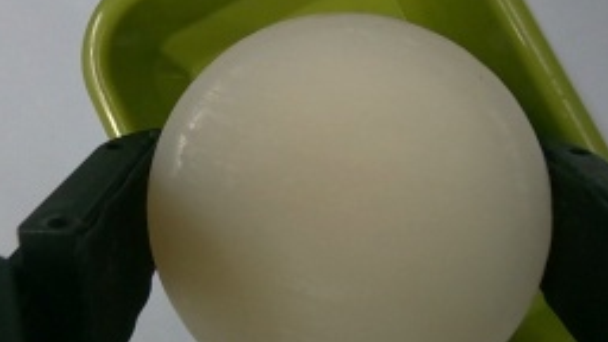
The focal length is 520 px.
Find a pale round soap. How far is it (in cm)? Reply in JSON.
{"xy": [347, 191], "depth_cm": 7.3}
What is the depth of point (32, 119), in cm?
15.4
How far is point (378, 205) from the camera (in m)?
0.073
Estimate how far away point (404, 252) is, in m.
0.073
